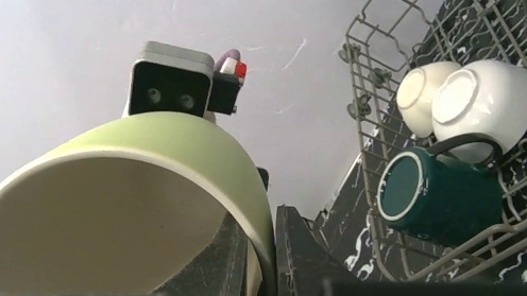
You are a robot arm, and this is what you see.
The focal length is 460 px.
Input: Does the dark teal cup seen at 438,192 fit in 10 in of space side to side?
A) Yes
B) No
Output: A
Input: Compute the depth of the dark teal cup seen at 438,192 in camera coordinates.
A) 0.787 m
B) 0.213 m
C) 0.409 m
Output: C
